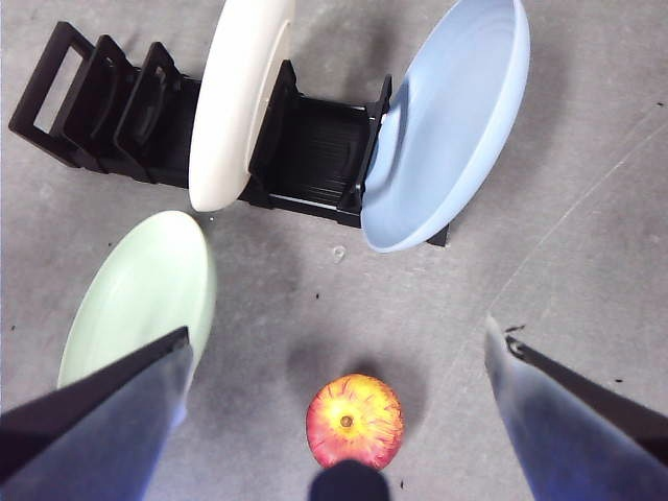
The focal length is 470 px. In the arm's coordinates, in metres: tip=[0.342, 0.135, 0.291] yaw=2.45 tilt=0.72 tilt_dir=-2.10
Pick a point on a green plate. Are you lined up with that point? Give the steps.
Green plate: pixel (151, 289)
Going straight down, the gripper lands at: (385, 390)
Gap right in the image ≈ -0.215 m
Gap up in the image ≈ 0.090 m
Image right, in the arm's axes = (cos(yaw), sin(yaw)) = (cos(2.45), sin(2.45)) = (-0.770, 0.638)
Image up, in the arm's axes = (-sin(yaw), cos(yaw)) = (-0.638, -0.770)
Move = gap right * image right + gap up * image up = -0.215 * (-0.770, 0.638) + 0.090 * (-0.638, -0.770) = (0.108, -0.206) m
Goal = tip + move = (0.342, 0.135) + (0.108, -0.206) = (0.450, -0.071) m
Distance to move = sqrt(0.108^2 + (-0.206)^2) = 0.233 m
Lined up (within 0.02 m)? 0.233 >= 0.02, so no
